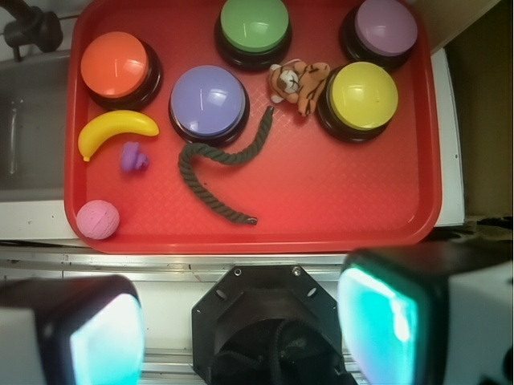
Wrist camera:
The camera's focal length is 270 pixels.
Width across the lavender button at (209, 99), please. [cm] 7.6 cm
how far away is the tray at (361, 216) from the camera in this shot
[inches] 11.6 in
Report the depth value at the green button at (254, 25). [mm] 267 mm
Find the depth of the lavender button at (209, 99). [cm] 25.9 cm
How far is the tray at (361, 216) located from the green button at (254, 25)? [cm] 23.6 cm
